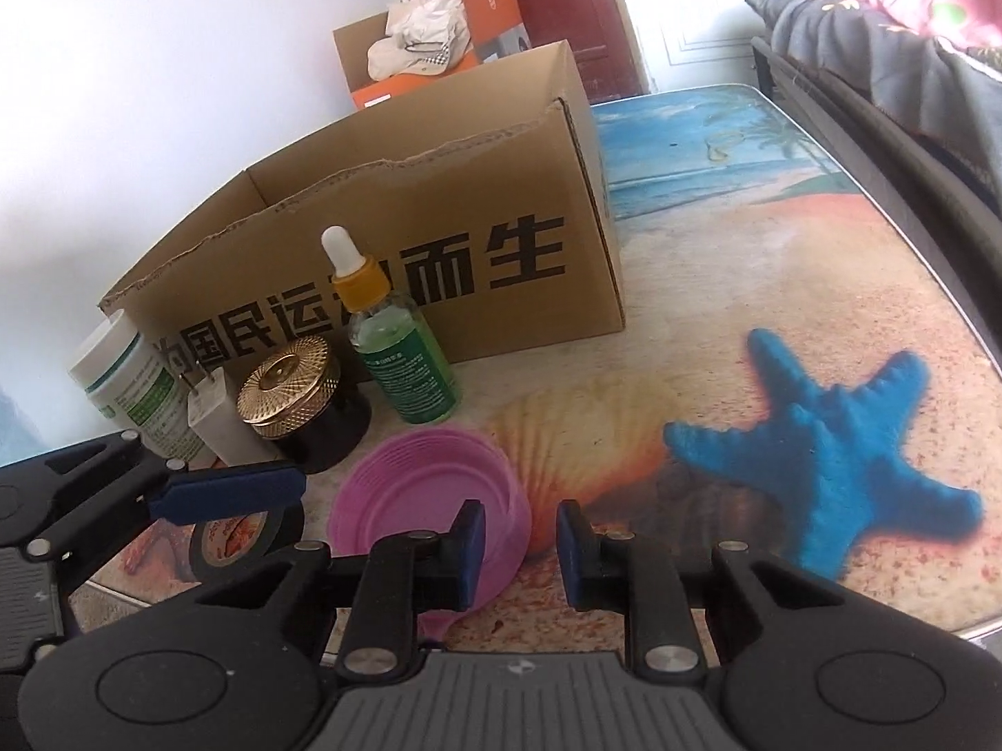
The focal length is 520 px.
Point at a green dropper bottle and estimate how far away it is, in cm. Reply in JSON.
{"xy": [393, 340], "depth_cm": 20.4}
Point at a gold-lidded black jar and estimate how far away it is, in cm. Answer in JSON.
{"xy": [298, 402], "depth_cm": 21.0}
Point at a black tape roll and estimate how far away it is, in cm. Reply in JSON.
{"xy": [221, 543], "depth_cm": 21.2}
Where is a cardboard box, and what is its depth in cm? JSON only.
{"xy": [470, 182], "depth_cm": 18.8}
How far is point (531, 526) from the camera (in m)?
0.179
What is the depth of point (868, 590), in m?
0.123
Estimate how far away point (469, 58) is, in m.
1.120
